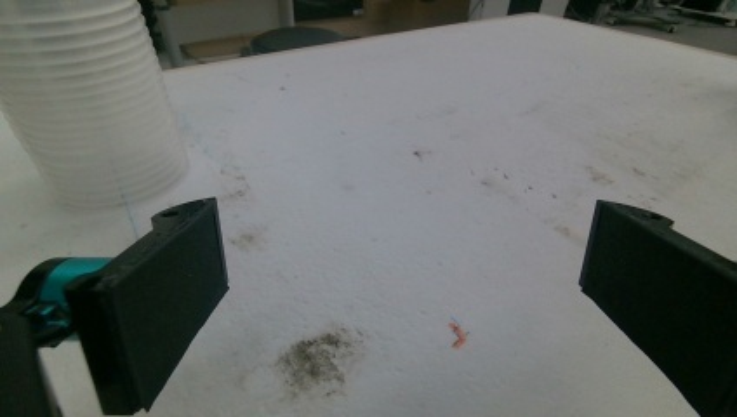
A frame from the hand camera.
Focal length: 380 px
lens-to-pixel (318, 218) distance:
20.0 centimeters
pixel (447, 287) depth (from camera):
16.7 centimeters
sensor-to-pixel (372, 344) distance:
14.4 centimeters
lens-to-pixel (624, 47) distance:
49.0 centimeters
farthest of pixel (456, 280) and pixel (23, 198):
pixel (23, 198)
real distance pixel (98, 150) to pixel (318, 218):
11.1 centimeters
